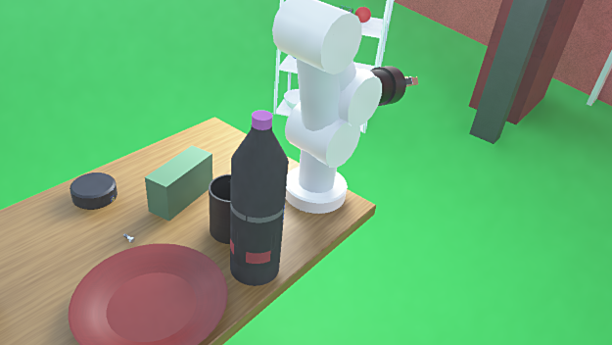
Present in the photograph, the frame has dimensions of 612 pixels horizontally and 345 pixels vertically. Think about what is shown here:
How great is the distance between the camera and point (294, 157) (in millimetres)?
2393

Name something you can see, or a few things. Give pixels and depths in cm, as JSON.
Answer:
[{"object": "can", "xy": [93, 190], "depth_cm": 95.6}, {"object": "block", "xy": [178, 182], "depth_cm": 93.9}, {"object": "bottle", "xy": [258, 203], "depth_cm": 73.8}, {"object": "plate", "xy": [148, 304], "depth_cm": 78.8}]

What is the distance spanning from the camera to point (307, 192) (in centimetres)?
101.5

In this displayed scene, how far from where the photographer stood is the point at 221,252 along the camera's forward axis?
0.902 metres

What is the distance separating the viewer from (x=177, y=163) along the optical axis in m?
0.972

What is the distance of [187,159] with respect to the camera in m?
0.986

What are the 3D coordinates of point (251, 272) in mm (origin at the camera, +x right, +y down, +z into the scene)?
(-93, 170, 826)

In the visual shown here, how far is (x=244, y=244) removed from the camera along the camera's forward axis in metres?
0.792

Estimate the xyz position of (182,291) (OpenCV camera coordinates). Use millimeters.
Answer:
(-206, 198, 815)

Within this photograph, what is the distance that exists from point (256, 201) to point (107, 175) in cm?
42.3

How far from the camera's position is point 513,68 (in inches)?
96.30

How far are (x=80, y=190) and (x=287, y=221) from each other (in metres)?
0.408

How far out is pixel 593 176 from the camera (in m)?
2.507
